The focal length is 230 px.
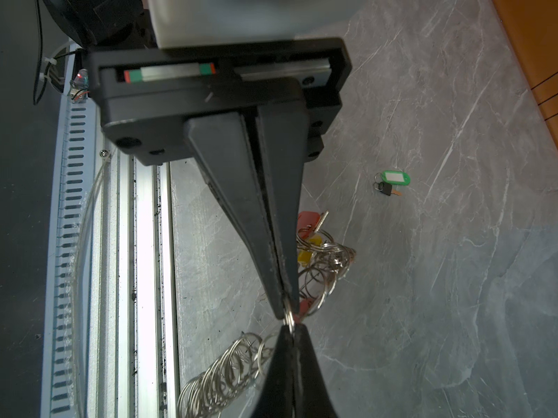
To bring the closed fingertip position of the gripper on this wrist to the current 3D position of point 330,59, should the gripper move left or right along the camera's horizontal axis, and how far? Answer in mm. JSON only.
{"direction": "right", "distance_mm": 19}

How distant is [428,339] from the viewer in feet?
1.05

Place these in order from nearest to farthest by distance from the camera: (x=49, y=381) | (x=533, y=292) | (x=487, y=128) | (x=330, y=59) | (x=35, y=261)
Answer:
(x=330, y=59)
(x=49, y=381)
(x=35, y=261)
(x=533, y=292)
(x=487, y=128)

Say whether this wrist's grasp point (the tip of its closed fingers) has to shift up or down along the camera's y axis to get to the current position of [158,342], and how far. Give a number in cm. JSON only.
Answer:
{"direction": "down", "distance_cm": 9.8}

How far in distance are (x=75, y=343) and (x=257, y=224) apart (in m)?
0.32

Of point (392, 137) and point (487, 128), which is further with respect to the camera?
point (487, 128)

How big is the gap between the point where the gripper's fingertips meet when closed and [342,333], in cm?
25.2

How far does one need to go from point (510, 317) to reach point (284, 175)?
0.46 meters

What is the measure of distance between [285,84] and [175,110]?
42 mm

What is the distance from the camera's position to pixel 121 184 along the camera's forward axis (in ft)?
1.06

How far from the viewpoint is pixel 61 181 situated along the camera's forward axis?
316mm

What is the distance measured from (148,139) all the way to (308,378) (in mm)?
94

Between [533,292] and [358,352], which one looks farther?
[533,292]

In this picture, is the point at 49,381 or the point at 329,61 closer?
the point at 329,61

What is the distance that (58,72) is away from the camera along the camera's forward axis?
1.139 feet

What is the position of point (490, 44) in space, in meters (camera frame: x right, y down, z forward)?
(0.460, -0.335, 0.471)

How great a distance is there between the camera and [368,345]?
311 millimetres

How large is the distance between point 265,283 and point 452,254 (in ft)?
1.25

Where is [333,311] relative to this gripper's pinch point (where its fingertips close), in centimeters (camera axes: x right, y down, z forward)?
(6.9, 8.1, 22.0)

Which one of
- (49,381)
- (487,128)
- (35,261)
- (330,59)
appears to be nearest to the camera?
(330,59)

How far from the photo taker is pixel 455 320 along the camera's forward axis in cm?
33.1

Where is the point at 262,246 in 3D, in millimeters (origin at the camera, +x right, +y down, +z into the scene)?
(-6, 14, 93)

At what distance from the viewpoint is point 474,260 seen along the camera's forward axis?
0.35 meters

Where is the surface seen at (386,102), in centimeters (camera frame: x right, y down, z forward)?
(19.3, -17.8, 40.3)

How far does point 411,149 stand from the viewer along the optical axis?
15.24 inches

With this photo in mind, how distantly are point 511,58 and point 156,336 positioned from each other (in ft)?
2.65

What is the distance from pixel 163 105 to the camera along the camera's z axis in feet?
0.27
